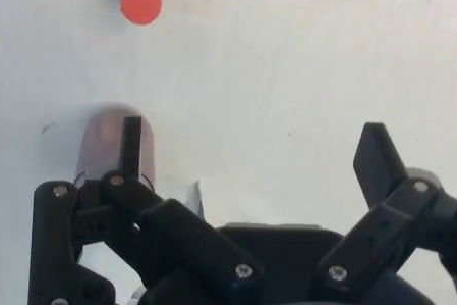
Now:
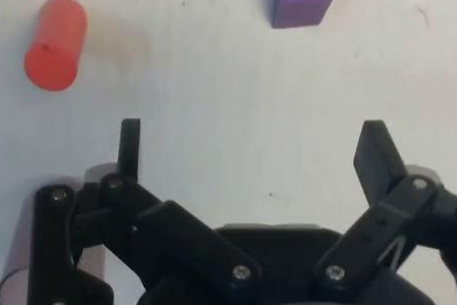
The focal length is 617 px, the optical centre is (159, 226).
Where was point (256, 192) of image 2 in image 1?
[278, 130]
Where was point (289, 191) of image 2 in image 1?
[304, 132]
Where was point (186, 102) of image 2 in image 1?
[232, 48]
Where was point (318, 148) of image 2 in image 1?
[332, 97]
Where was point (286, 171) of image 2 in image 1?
[304, 115]
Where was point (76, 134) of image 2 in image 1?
[139, 67]
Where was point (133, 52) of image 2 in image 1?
[196, 2]
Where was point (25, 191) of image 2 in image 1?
[89, 113]
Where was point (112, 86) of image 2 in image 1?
[175, 29]
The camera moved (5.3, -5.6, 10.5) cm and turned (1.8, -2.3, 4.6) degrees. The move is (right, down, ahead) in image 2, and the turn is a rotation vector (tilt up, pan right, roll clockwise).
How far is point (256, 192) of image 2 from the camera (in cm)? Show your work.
In image 1: (278, 130)
Lens distortion: small
Without the rotation = (278, 130) rotated by (-1.8, 2.3, -4.6) degrees = (296, 139)
Shift in y = 139 − 192 = -53 px
Pixels from centre = 139 − 226 = -87 px
Depth = (focal length × move down − pixels from centre × move ahead) / shift = (617 × (-5.6) − (-87) × 10.5) / (-53) = (-3455.2 − (-913.5)) / (-53) = -2541.7 / (-53) = 48.0 cm
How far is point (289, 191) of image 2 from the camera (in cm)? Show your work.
In image 1: (304, 132)
Lens distortion: small
Without the rotation = (304, 132) rotated by (-1.8, 2.3, -4.6) degrees = (322, 139)
Shift in y = 139 − 191 = -52 px
Pixels from centre = 139 − 226 = -87 px
Depth = (focal length × move down − pixels from centre × move ahead) / shift = (617 × (-5.6) − (-87) × 10.5) / (-52) = (-3455.2 − (-913.5)) / (-52) = -2541.7 / (-52) = 48.9 cm
